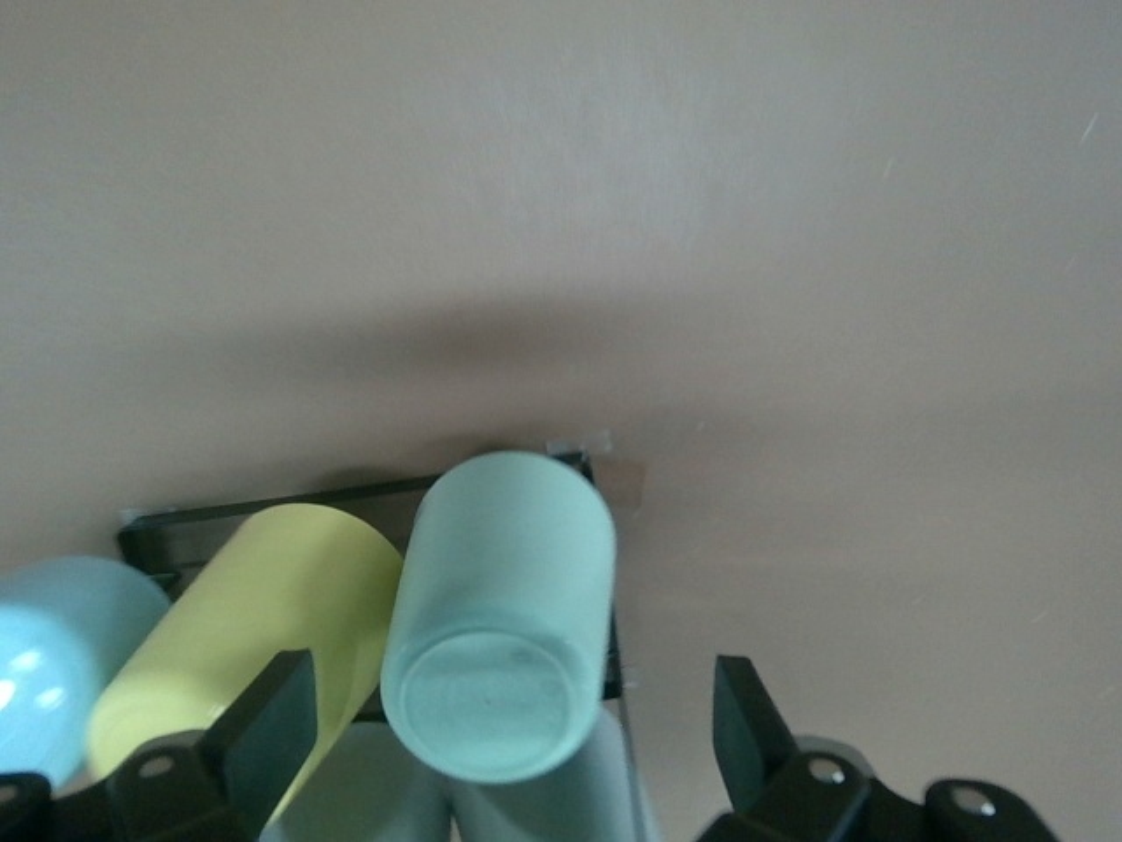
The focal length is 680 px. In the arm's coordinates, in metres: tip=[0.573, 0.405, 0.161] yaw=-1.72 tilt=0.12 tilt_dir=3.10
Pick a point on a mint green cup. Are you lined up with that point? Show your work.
Mint green cup: at (500, 616)
Going straight down, the gripper lands at: (521, 658)
Error right in the image ~ -0.006 m
Error up in the image ~ 0.010 m
Image right, in the arm's axes = (cos(yaw), sin(yaw)) = (cos(-1.72), sin(-1.72)) = (-0.149, -0.989)
Image up, in the arm's axes = (-sin(yaw), cos(yaw)) = (0.989, -0.149)
Move = error right * image right + error up * image up = -0.006 * (-0.149, -0.989) + 0.010 * (0.989, -0.149) = (0.011, 0.004) m
Goal = tip + move = (0.573, 0.405) + (0.011, 0.004) = (0.584, 0.409) m
Length of the move = sqrt(0.011**2 + 0.004**2) = 0.012 m
Lined up (within 0.02 m)? 0.012 < 0.02, so yes
